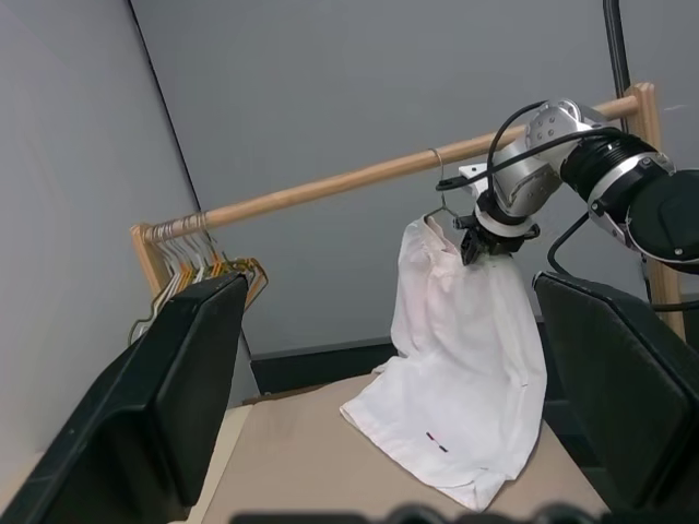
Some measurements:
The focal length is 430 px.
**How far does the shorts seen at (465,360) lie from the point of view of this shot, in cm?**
around 57.1 cm

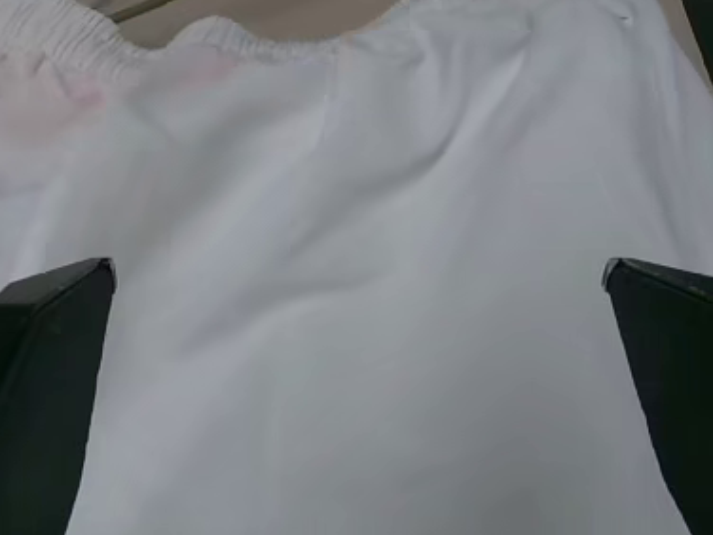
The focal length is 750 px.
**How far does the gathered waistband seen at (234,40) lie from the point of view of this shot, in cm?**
around 25.9 cm

